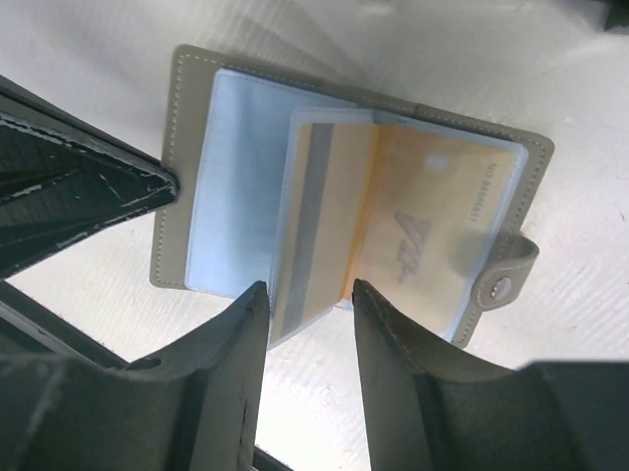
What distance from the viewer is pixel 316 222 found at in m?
0.162

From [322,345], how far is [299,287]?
7.0 cm

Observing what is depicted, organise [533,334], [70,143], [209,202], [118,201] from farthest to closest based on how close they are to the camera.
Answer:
[533,334] → [209,202] → [118,201] → [70,143]

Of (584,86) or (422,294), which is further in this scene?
(422,294)

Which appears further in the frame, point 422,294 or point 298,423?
point 298,423

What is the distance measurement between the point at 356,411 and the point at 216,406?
182 millimetres

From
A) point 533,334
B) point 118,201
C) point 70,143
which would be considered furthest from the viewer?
point 533,334

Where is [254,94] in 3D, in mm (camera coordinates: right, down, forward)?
(-24, -57, 159)

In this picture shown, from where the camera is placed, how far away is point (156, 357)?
0.261 ft

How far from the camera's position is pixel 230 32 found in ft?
0.590

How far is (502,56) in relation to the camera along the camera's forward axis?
162mm

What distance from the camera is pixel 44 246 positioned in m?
0.133

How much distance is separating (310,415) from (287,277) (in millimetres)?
122

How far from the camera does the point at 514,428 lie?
38 millimetres

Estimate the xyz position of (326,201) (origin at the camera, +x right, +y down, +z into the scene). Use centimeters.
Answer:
(0.5, -1.4, 16.4)

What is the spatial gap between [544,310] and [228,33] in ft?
0.645

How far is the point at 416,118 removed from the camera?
0.578 ft

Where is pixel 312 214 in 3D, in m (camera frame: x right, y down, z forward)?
(-0.001, -0.008, 0.158)

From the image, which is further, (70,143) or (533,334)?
(533,334)

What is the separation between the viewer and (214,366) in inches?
2.83

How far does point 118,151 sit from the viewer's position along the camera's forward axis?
0.463ft

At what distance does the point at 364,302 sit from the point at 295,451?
17.0 cm

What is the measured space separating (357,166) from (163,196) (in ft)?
0.272
